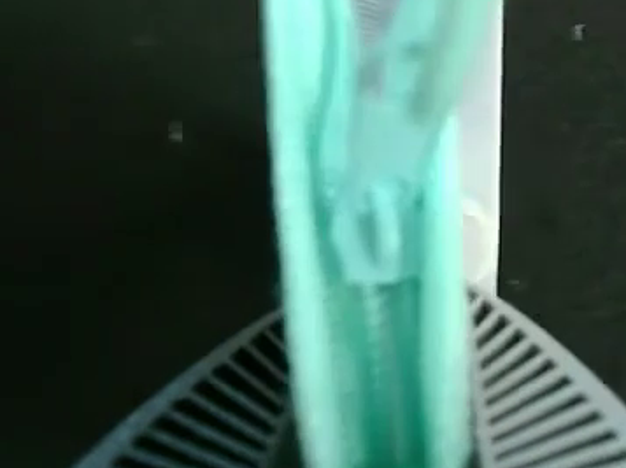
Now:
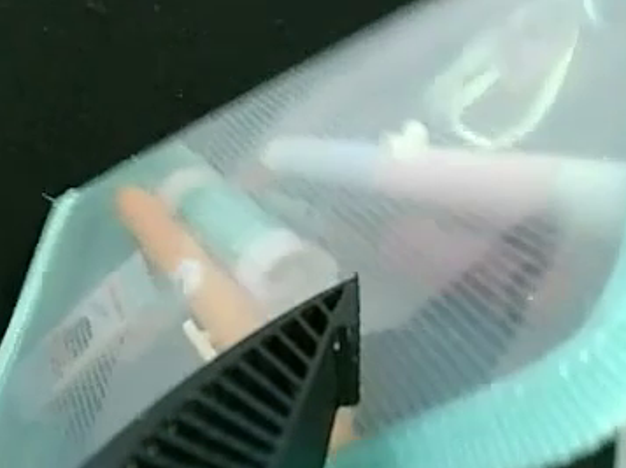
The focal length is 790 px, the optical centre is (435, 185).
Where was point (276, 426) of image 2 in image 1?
on the gripper
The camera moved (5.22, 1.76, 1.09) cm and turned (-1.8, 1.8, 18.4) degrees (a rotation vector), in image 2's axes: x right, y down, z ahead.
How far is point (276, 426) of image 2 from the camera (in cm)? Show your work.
Match in image 1: it moves with the camera, so can't triangulate
Depth by eye ≈ 10.3 cm
